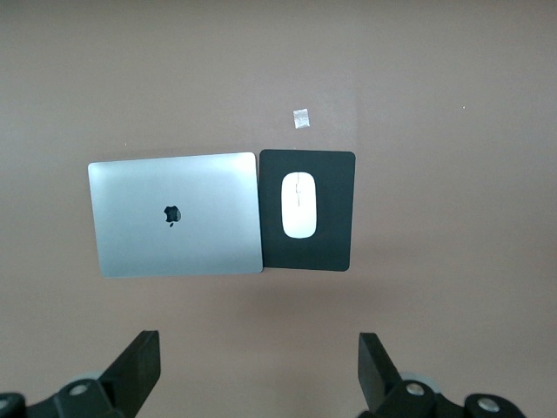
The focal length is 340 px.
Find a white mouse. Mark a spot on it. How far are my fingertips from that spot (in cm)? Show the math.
Where the fingertips would meet: pixel (260, 340), depth ≈ 16.4 cm
White mouse: pixel (298, 204), depth ≈ 58.0 cm
Ahead = object depth - fingertip depth = 58.0 - 16.4 = 41.6 cm
Right of the fingertips ≈ 4.1 cm
Down from the fingertips ≈ -7.7 cm
Straight-line distance = sqrt(ahead^2 + right^2 + down^2) = sqrt(41.6^2 + 4.1^2 + (-7.7)^2) = 42.5 cm
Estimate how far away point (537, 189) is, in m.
0.550
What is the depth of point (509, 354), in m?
0.590
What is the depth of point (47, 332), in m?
0.660
